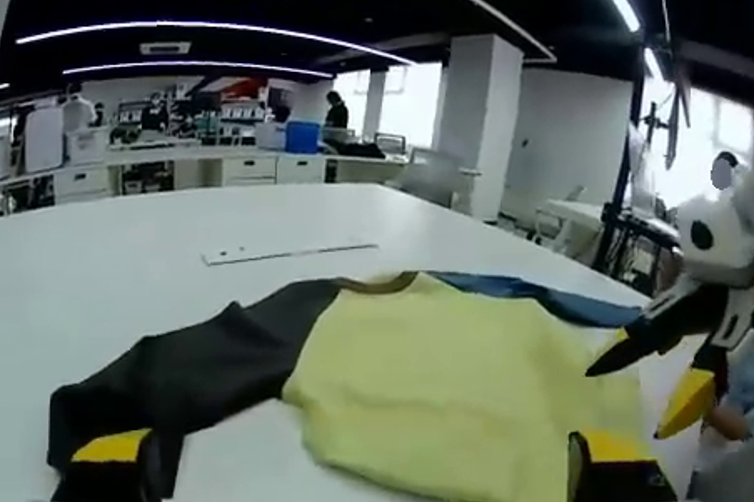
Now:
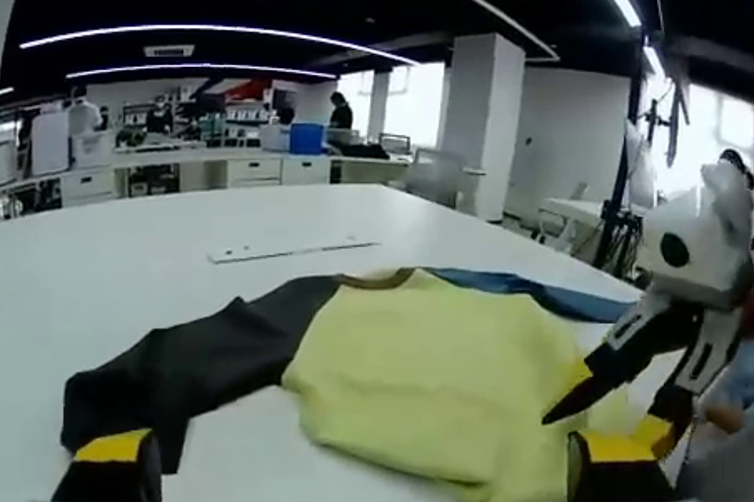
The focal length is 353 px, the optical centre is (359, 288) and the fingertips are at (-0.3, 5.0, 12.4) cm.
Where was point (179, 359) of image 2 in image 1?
[172, 368]
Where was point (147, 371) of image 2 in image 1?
[137, 382]
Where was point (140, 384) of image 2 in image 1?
[130, 397]
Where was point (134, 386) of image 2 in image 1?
[123, 399]
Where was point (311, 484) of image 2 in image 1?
out of view
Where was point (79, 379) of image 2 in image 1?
[64, 393]
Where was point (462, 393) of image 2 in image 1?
[472, 407]
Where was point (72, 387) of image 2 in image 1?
[57, 401]
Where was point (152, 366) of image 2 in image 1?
[143, 376]
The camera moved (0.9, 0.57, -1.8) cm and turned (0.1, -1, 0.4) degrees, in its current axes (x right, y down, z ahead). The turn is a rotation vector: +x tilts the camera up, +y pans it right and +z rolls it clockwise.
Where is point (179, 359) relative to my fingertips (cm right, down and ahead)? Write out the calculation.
In image 1: (172, 368)
Lens distortion: too large to triangulate
Depth ≈ 27.2 cm
Right of the camera ≈ -15.5 cm
Down from the camera ≈ 6.1 cm
From the fingertips = (right, down, depth) - fingertips = (-15.5, 6.1, 27.2) - (-0.3, 5.0, 12.4) = (-15.2, 1.1, 14.8) cm
Would the fingertips close on that exact spot? no
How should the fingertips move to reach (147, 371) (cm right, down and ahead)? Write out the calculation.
In image 1: (137, 382)
Lens distortion: too large to triangulate
Depth ≈ 24.5 cm
Right of the camera ≈ -17.3 cm
Down from the camera ≈ 6.7 cm
From the fingertips = (right, down, depth) - fingertips = (-17.3, 6.7, 24.5) - (-0.3, 5.0, 12.4) = (-17.0, 1.7, 12.1) cm
Would the fingertips close on that exact spot? no
